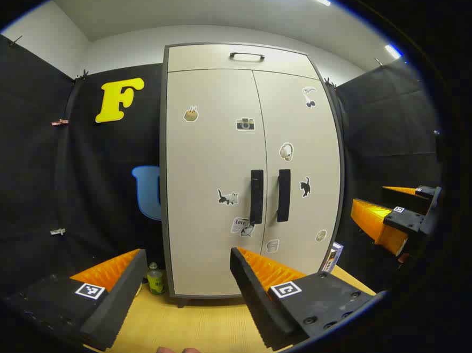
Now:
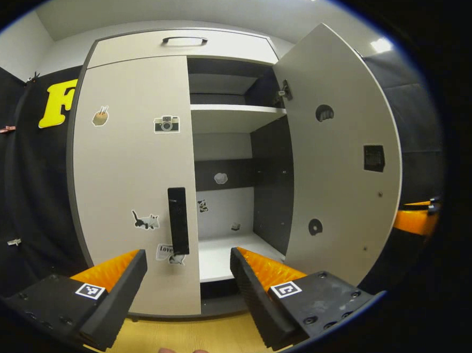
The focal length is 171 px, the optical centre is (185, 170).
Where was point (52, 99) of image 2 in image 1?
[108, 97]
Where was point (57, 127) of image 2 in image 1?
[116, 122]
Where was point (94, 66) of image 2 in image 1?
[175, 71]
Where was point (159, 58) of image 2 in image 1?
[231, 70]
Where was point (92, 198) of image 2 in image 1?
[183, 180]
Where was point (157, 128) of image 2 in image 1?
[239, 126]
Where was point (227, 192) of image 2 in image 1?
hidden
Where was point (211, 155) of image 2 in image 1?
hidden
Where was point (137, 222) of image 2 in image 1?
[221, 198]
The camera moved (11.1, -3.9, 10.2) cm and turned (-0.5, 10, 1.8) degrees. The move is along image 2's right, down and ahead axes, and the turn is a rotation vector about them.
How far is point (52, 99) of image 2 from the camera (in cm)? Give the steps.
In image 1: (108, 97)
Lens distortion: too large to triangulate
Depth by eye ~ 61.6 cm
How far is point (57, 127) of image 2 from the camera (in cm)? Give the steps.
In image 1: (116, 122)
Lens distortion: too large to triangulate
Depth by eye ~ 63.2 cm
